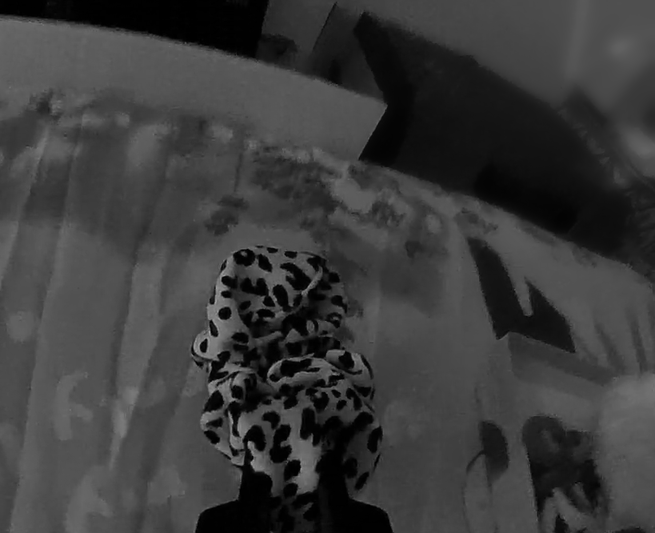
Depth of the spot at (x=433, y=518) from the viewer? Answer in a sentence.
The camera depth at the spot at (x=433, y=518) is 7.2 inches.

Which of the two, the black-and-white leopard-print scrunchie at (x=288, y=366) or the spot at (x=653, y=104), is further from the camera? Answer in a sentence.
Between the black-and-white leopard-print scrunchie at (x=288, y=366) and the spot at (x=653, y=104), the greater distance from the camera belongs to the spot at (x=653, y=104).

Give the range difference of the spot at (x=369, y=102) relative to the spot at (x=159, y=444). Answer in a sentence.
From the camera, the spot at (x=369, y=102) is more distant than the spot at (x=159, y=444) by 7.7 inches.

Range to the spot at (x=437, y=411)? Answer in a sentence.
The camera depth at the spot at (x=437, y=411) is 8.8 inches.

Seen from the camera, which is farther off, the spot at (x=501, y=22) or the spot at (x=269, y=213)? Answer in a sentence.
Given the spot at (x=501, y=22) and the spot at (x=269, y=213), the farther one from the lens is the spot at (x=501, y=22).

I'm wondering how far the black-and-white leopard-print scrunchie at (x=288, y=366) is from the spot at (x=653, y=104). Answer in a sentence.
The spot at (x=653, y=104) and the black-and-white leopard-print scrunchie at (x=288, y=366) are 28.6 inches apart.

